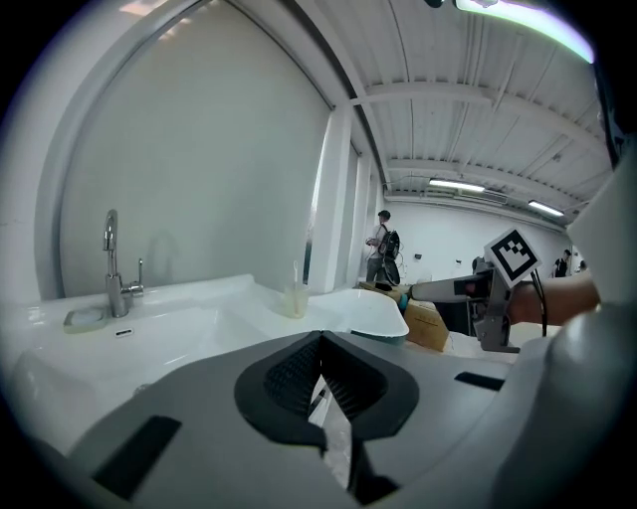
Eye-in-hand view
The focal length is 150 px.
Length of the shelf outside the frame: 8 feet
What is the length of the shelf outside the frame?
The shelf outside the frame is 8 feet long.

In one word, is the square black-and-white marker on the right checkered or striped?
Checkered

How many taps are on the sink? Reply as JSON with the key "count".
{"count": 1}

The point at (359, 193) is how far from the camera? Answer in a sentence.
The point at (359, 193) appears at a camera distance of 2.24 m.

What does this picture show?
A wide-angle view from a gripper in a bright white room, with a sink and tap on the left, another gripper-like device on the right and a person standing in the background.

